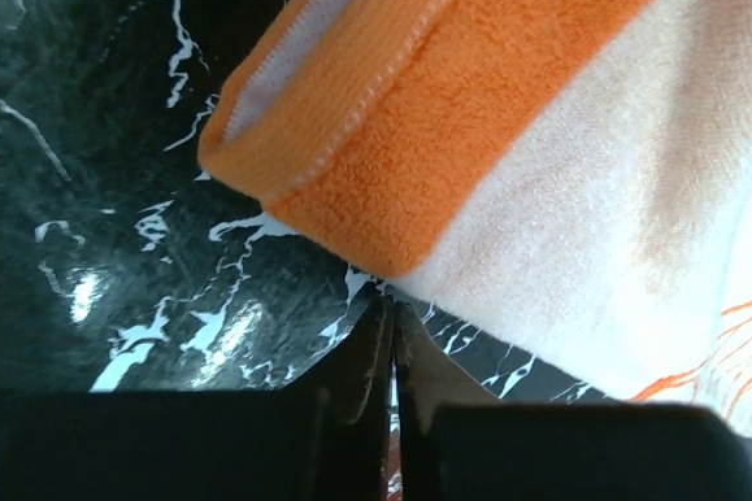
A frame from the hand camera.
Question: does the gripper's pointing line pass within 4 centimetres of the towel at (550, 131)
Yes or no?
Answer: no

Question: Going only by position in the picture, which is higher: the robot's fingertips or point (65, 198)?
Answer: point (65, 198)

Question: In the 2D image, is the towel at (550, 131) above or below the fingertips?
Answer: above

